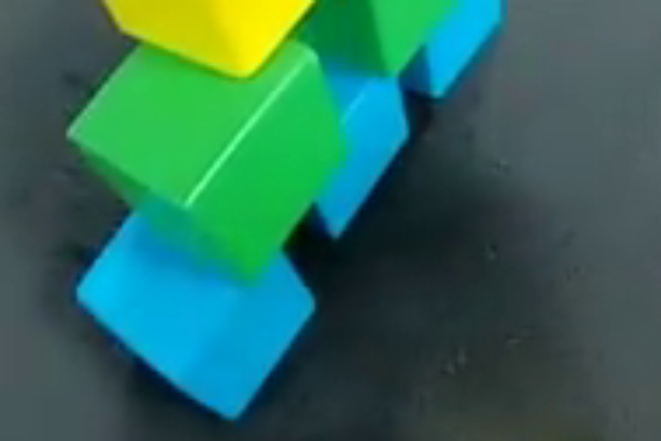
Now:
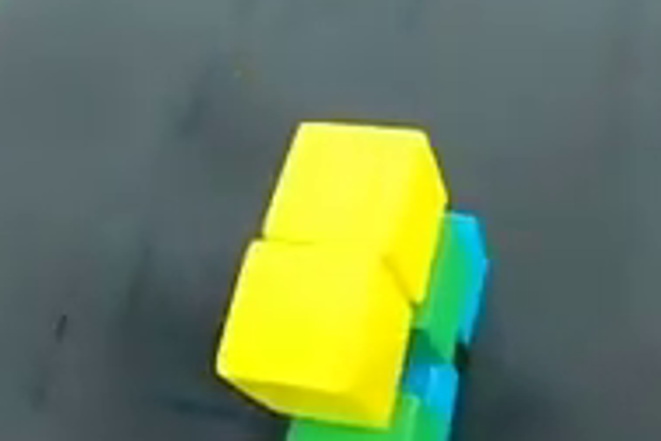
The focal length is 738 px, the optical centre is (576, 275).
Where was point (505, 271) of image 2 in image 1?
[522, 45]
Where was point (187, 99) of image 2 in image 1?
out of view
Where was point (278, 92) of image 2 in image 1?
out of view
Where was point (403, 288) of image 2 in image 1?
out of view
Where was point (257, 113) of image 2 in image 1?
out of view
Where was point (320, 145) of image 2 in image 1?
out of view
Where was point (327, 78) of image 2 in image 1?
out of view
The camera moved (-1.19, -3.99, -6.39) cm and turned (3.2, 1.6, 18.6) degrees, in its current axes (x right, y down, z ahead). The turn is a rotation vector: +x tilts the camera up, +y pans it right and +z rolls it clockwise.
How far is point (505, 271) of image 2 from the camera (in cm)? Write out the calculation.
Same point in image 1: (522, 45)
Lens distortion: too large to triangulate
Depth by eye ≈ 24.0 cm
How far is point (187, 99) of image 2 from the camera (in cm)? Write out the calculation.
Same point in image 1: out of view, so can't triangulate
Depth by eye ≈ 27.8 cm
